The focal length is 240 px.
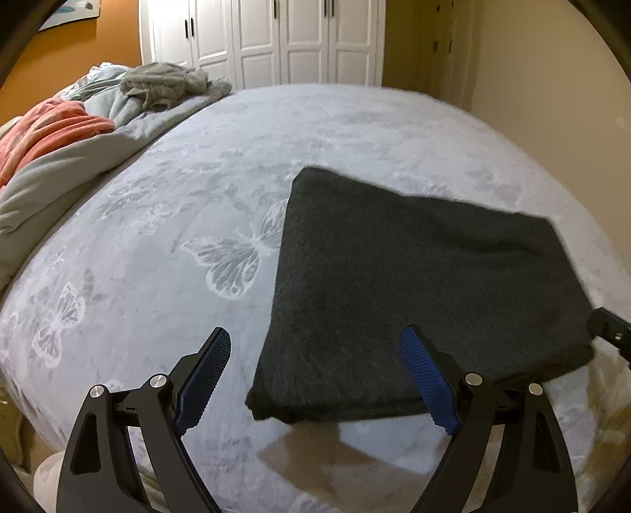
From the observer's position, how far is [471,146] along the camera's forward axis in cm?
47.9

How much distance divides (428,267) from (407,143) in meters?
0.386

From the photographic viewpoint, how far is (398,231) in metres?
0.185

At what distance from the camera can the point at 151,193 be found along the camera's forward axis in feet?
1.054

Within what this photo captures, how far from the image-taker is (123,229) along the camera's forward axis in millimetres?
260

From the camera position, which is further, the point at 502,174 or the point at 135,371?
the point at 502,174

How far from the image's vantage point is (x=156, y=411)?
0.165 feet

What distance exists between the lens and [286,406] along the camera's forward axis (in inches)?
4.07

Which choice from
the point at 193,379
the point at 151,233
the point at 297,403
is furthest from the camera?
the point at 151,233

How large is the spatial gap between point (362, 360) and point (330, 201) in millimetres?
134

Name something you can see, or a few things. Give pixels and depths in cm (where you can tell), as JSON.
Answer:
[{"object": "dark grey pants", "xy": [414, 284], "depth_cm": 15.4}, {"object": "butterfly-print bed cover", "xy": [197, 205], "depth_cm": 28.3}, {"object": "beige wall", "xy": [552, 79]}, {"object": "orange blanket", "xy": [51, 130]}]

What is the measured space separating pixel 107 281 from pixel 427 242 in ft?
1.063

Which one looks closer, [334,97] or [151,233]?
[151,233]

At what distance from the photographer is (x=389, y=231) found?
18.4 centimetres

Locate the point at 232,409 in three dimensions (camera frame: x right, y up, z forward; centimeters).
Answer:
(-5.5, -9.4, 13.0)

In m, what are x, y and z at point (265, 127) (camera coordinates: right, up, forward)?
(-0.129, 0.337, 0.528)

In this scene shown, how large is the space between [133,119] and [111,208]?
818 millimetres

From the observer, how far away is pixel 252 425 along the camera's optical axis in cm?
12.4
